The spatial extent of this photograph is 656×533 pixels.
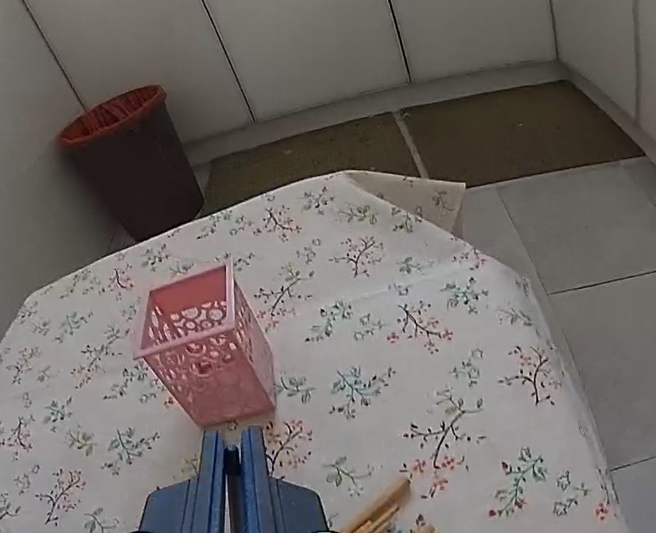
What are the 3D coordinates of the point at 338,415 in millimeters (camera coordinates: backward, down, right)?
(-378, 111, 10)

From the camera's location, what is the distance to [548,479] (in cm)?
29.7

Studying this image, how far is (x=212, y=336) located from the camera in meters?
0.331

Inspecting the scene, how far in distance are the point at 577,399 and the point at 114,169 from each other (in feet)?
3.122

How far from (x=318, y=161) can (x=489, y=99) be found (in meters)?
0.476

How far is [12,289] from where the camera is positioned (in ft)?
2.659

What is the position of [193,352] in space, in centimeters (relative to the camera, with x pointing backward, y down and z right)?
(-33.9, 5.8, -9.1)

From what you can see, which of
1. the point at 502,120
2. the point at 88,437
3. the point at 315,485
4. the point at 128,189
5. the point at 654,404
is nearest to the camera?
the point at 315,485

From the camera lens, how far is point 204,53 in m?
1.131

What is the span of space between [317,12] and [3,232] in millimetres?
820

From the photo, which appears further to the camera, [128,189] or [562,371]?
[128,189]

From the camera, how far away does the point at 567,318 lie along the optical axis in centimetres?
70.7

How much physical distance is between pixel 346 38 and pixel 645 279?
0.821m

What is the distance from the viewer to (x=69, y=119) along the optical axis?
1.110m

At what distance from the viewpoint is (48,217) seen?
958 mm

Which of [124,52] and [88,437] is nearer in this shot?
[88,437]

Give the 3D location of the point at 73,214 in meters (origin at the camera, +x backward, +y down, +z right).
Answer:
(-1.053, -0.127, -0.563)

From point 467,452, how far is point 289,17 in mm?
1046

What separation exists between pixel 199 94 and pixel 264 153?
223 mm

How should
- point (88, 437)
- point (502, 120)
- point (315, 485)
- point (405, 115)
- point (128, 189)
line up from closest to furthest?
point (315, 485), point (88, 437), point (128, 189), point (502, 120), point (405, 115)

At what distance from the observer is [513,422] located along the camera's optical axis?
0.337 m

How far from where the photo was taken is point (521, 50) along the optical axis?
116.0 cm

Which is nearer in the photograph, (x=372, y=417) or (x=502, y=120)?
(x=372, y=417)
